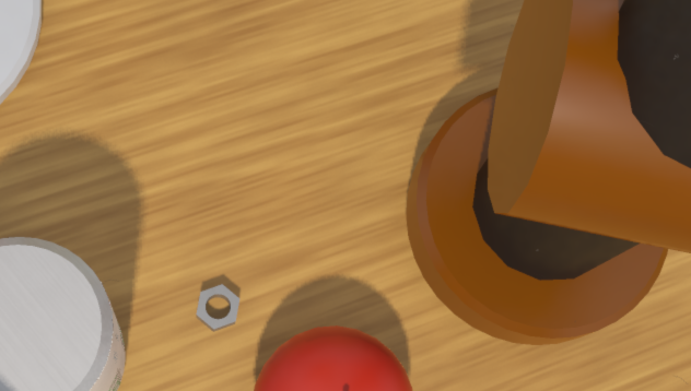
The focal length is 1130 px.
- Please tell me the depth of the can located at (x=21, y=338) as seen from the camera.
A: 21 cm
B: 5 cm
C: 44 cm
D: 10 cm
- C
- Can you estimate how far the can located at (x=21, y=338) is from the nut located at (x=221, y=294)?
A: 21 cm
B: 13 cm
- B
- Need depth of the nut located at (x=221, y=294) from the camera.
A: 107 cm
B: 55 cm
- B
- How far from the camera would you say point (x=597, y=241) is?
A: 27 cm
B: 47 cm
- B
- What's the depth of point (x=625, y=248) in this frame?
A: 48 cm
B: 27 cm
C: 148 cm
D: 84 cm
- A
